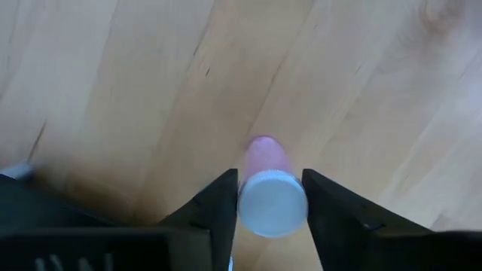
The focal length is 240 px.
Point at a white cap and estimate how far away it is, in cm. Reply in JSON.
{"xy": [272, 200], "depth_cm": 9.0}
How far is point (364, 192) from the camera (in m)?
0.16
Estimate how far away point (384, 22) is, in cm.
12.9
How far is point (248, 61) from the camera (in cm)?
13.5
